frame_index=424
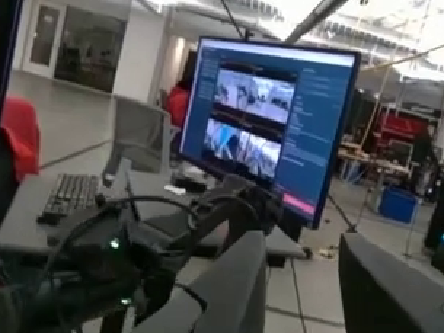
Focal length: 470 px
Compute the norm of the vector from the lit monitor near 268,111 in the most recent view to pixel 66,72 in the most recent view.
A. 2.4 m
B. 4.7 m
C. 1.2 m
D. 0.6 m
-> B
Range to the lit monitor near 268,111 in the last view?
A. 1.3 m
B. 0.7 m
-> A
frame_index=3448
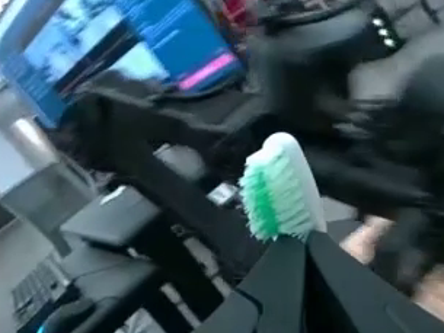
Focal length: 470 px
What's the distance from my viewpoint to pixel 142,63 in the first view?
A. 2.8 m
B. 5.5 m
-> B
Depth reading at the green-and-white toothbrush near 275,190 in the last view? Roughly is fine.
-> 0.1 m.
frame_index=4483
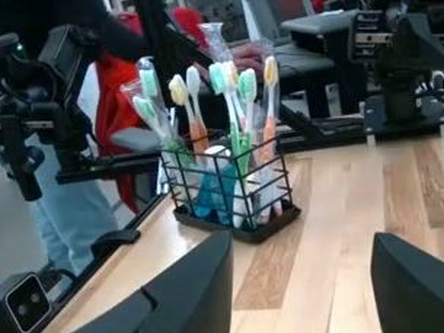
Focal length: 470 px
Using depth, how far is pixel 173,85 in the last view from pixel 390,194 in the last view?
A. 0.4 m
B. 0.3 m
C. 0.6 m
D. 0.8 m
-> B
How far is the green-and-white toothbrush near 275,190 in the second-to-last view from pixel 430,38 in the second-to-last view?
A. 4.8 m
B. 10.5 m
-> A
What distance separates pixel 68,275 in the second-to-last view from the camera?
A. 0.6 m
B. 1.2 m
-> B
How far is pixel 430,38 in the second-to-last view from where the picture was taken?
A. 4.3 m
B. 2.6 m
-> A
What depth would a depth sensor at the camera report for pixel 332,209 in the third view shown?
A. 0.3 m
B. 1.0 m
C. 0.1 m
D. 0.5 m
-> D
